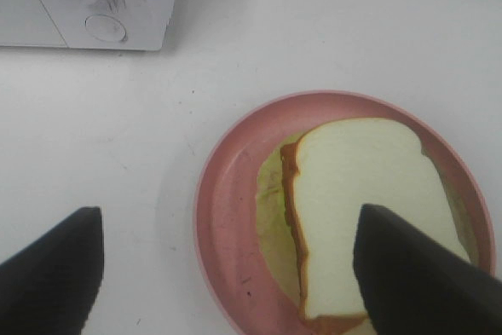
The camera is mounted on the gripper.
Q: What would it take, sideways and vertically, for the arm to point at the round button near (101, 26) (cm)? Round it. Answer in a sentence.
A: Lining the jaws up with the round button near (101, 26) requires a translation of 11 centimetres left and 2 centimetres up.
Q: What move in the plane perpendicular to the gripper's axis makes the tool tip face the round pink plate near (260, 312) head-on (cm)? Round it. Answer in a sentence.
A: Relative to where the gripper currently aims, the round pink plate near (260, 312) lies 2 centimetres right and 16 centimetres down.
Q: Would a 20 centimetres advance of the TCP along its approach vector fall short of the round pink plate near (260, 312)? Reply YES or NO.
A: NO
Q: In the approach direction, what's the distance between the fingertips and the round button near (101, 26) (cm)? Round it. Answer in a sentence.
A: The forward offset of the round button near (101, 26) from the gripper's fingertips along the gripper's axis is 29 centimetres.
